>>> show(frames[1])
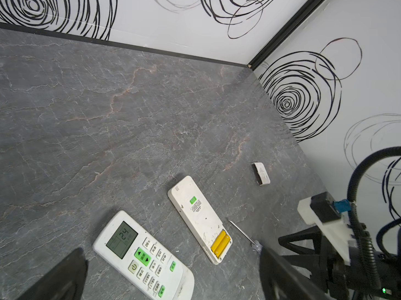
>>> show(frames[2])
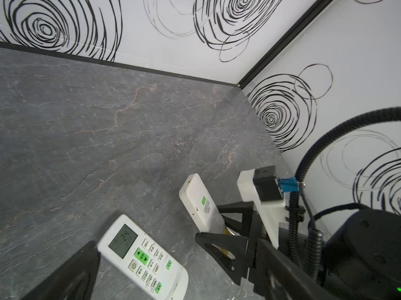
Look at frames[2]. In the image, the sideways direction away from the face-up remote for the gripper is right.
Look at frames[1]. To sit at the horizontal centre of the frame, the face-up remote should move right.
